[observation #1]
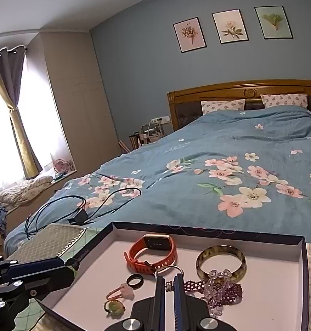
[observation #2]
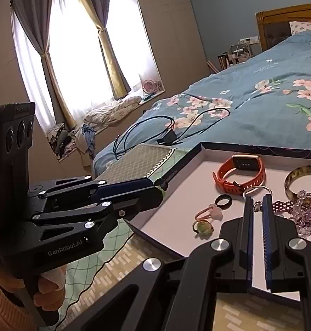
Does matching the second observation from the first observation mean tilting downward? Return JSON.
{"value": "yes"}
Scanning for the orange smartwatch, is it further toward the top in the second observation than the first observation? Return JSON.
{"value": "yes"}
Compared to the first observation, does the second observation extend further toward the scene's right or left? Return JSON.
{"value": "left"}
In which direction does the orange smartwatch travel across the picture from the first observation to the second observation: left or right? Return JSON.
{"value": "right"}
